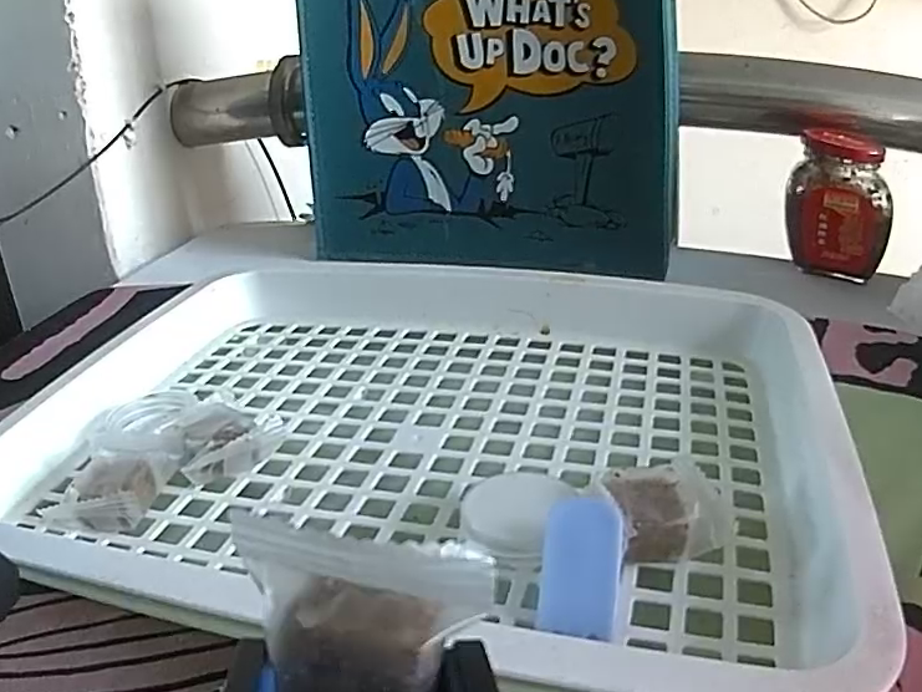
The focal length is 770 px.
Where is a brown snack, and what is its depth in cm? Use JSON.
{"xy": [353, 652], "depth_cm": 11.0}
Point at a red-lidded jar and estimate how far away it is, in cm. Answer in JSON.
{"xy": [838, 192], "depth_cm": 42.4}
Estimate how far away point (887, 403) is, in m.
0.30
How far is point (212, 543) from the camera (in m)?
0.25
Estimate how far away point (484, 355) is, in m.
0.35
